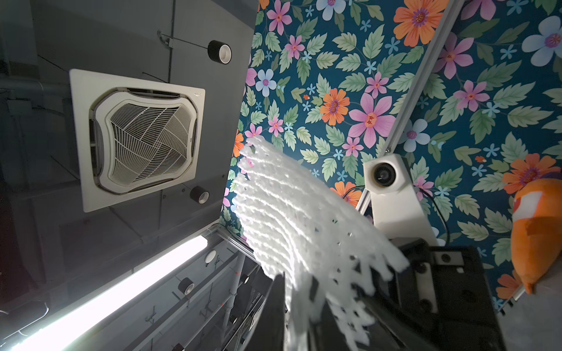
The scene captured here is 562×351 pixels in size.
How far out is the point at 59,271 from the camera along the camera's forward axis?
5.343 ft

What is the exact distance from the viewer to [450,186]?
1.775 ft

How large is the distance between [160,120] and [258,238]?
5.602ft

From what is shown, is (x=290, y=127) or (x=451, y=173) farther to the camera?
(x=290, y=127)

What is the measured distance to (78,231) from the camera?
5.432 feet

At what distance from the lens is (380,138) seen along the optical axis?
22.93 inches

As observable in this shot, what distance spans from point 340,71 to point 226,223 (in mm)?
763

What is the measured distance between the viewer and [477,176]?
20.16 inches

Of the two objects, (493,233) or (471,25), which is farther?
(493,233)

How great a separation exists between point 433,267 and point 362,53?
1.831 feet

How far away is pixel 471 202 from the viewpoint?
1.734ft

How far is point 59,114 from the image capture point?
1.259 meters

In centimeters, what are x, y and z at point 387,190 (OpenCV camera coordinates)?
(9.5, 1.7, 19.1)

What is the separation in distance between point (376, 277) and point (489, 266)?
69.5 cm

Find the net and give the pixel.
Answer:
(288, 212)

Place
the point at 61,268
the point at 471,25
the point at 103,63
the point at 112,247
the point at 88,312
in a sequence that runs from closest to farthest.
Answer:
the point at 471,25 < the point at 88,312 < the point at 103,63 < the point at 61,268 < the point at 112,247

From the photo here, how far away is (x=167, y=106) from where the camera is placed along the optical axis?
1480mm

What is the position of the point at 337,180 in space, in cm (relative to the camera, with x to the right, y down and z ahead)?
(16.0, 3.1, 66.7)
